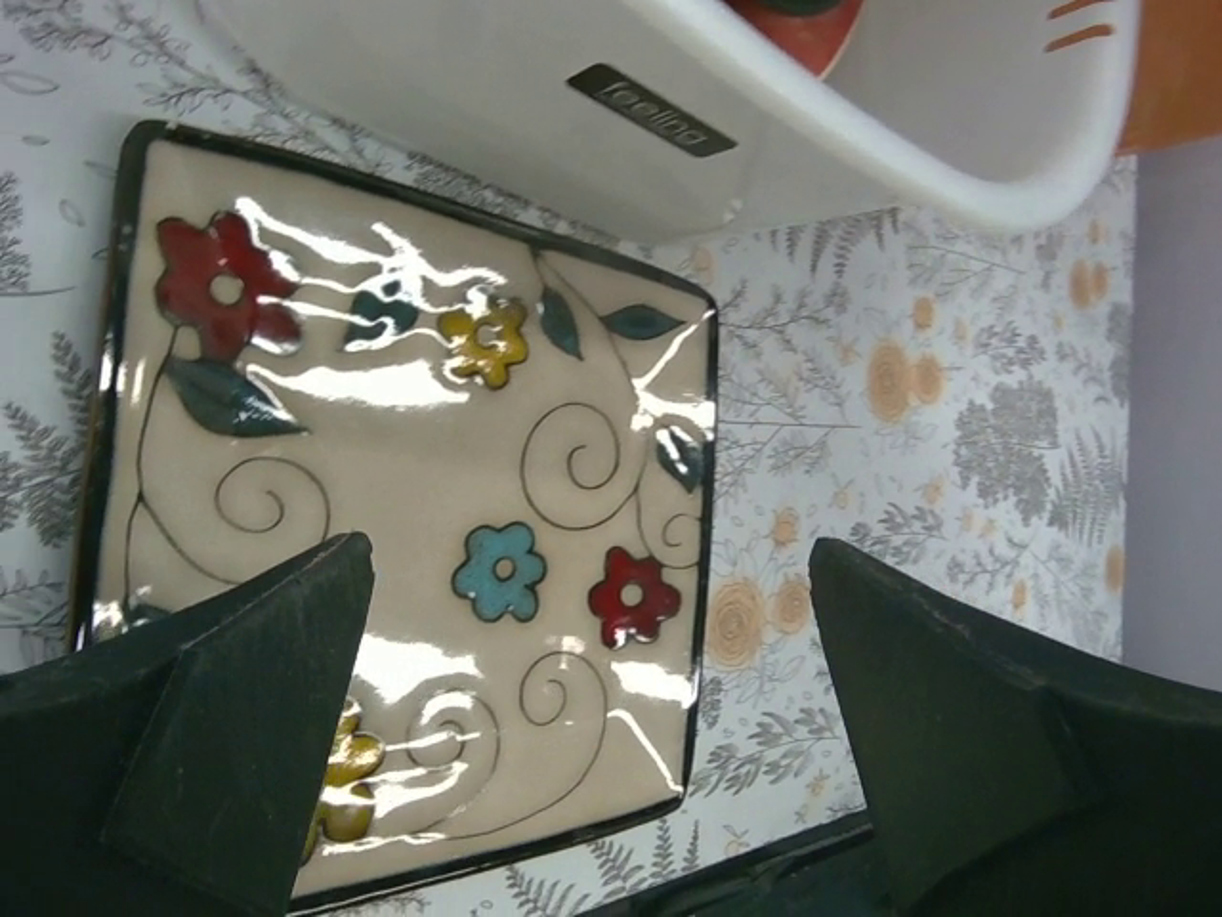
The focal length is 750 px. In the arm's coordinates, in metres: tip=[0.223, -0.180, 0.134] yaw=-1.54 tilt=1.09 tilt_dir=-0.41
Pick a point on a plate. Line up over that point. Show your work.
Plate: at (346, 352)
Where the gripper would land: (360, 535)
Offset right in the picture ≈ -0.010 m
Offset up in the picture ≈ 0.055 m
Picture right, in the arm's axes = (cos(yaw), sin(yaw)) = (cos(-1.54), sin(-1.54)) = (0.031, -1.000)
Picture up, in the arm's axes = (-sin(yaw), cos(yaw)) = (1.000, 0.031)
Move = offset right × picture right + offset up × picture up = -0.010 × (0.031, -1.000) + 0.055 × (1.000, 0.031) = (0.055, 0.012) m
Target = tip + move = (0.223, -0.180) + (0.055, 0.012) = (0.278, -0.168) m
Length of the move = √(0.055² + 0.012²) = 0.056 m
Lined up to begin with (within 0.02 m)? 0.056 ≥ 0.02, so no
